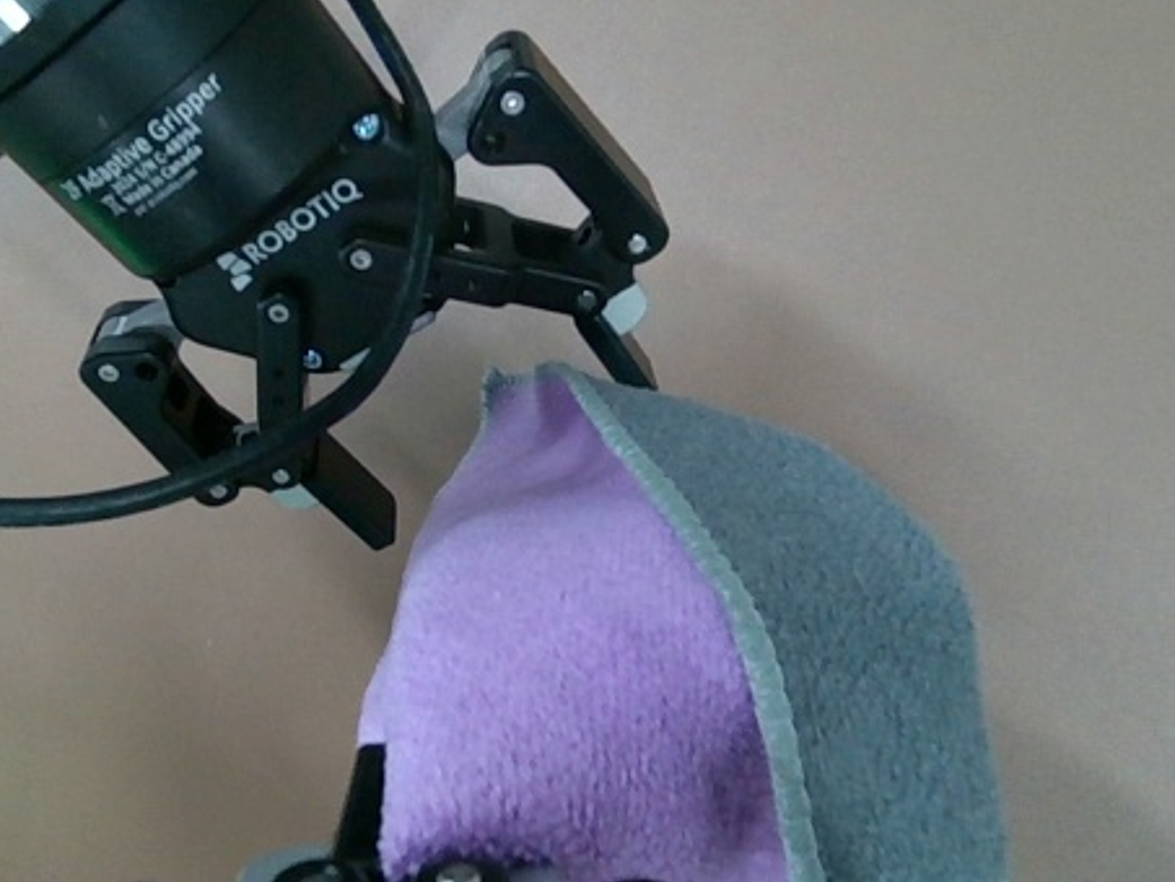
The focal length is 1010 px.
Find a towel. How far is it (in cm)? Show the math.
Location: (678, 660)
Opposite edges: (397, 611), (975, 693)
Size in pixels = √((975 - 397)² + (693 - 611)²) = 584 px
Real size ≈ 9.4 cm
Depth = focal length · real size / size in pixels = 1010 · 9.4 / 584 = 16.3 cm
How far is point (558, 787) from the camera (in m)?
0.140
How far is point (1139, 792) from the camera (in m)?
0.362
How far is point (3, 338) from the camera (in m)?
0.613
